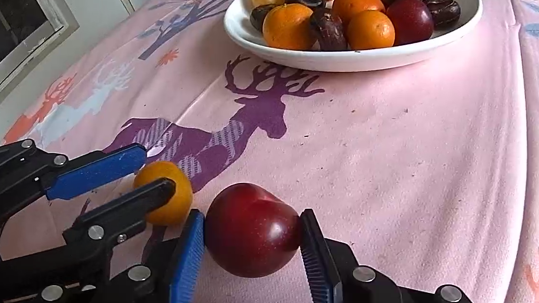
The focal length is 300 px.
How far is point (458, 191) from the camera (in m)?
0.127
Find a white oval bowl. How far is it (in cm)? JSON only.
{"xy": [348, 61], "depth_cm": 18.2}
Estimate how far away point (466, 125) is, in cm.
15.2
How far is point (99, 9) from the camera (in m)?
1.222
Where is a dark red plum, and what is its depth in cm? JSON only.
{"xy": [251, 229], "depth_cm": 10.7}
